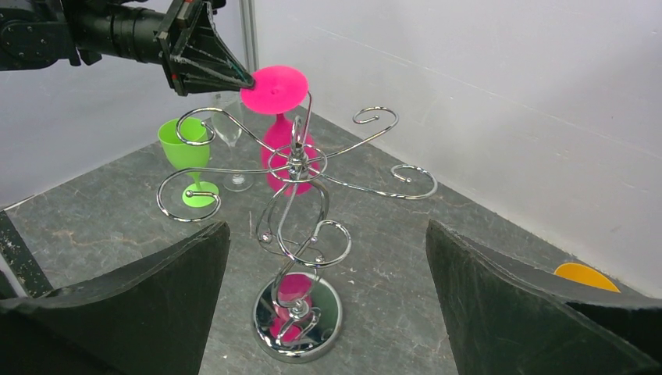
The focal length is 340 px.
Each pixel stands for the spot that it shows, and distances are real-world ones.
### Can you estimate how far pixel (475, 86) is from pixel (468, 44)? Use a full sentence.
The vector from pixel (468, 44) to pixel (475, 86) has a length of 8.0 centimeters.

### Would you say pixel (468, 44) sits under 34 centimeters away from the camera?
Nope.

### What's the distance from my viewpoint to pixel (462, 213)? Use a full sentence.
The photo places pixel (462, 213) at a depth of 73.2 centimeters.

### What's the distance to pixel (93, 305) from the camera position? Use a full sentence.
The estimated depth of pixel (93, 305) from the camera is 6.4 centimeters.

